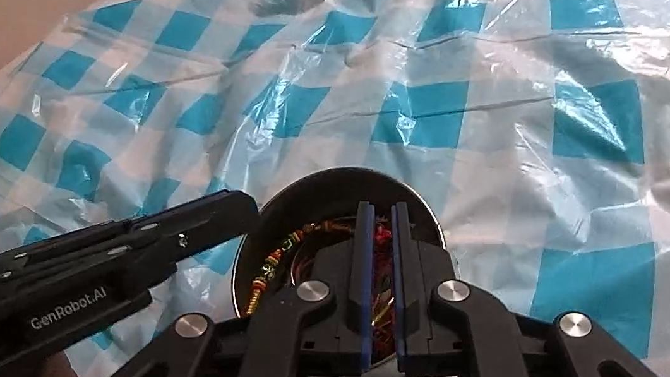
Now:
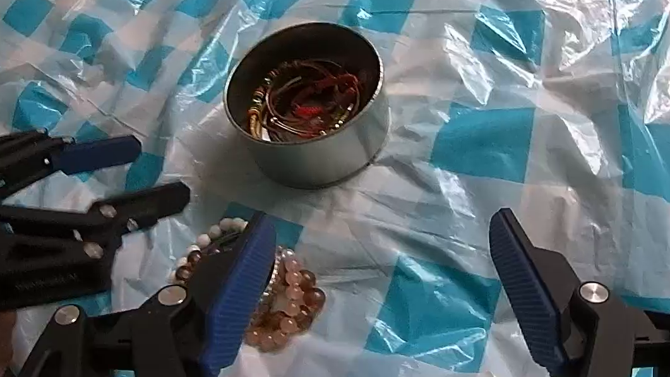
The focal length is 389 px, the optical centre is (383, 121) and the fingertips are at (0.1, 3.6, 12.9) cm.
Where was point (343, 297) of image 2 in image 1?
out of view
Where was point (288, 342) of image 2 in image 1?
out of view
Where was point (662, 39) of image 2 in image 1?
out of view
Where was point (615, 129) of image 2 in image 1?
out of view
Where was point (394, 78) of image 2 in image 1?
[459, 217]
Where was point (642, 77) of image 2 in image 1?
out of view
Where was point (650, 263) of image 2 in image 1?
out of view
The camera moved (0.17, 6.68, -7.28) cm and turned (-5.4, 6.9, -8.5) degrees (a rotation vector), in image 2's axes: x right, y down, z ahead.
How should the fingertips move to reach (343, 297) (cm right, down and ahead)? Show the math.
Same point in image 1: out of view, so can't triangulate
Depth by eye: about 18.4 cm
Right of the camera: about -2.0 cm
Down from the camera: about 9.0 cm
From the fingertips = (right, down, depth) - fingertips = (-2.0, 9.0, 18.4) - (0.1, 3.6, 12.9) = (-2.1, 5.4, 5.5) cm
Would closing now pinch that exact spot? no
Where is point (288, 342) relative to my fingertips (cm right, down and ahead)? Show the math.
Same point in image 1: out of view, so can't triangulate
Depth by eye: about 16.5 cm
Right of the camera: about -4.7 cm
Down from the camera: about 10.9 cm
From the fingertips = (right, down, depth) - fingertips = (-4.7, 10.9, 16.5) - (0.1, 3.6, 12.9) = (-4.8, 7.3, 3.6) cm
Would closing now pinch that exact spot? no
